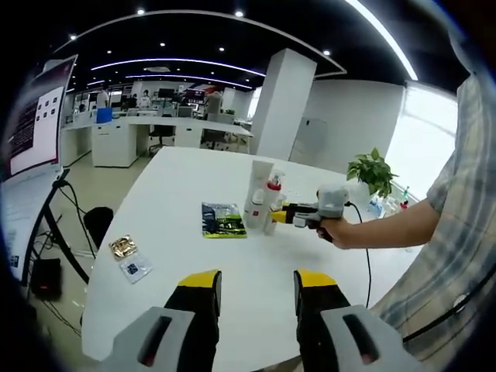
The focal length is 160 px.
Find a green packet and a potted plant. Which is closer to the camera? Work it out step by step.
Green packet: at (222, 222), depth ~ 44.9 cm
Potted plant: at (370, 170), depth ~ 85.6 cm
Depths: 44.9 < 85.6
Answer: green packet
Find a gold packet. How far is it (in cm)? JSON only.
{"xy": [122, 247], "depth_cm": 26.7}
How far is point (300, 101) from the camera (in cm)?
254.2
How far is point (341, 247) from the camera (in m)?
0.350
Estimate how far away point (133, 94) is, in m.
3.751
